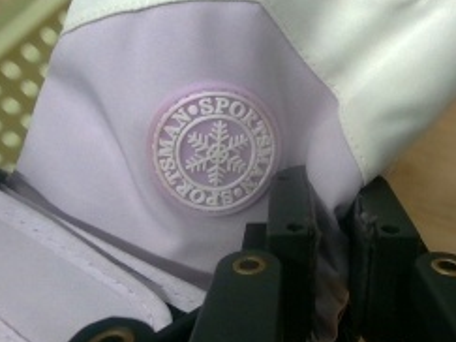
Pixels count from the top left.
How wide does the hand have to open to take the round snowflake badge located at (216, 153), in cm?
2.8 centimetres

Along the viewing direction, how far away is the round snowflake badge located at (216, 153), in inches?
3.7 inches

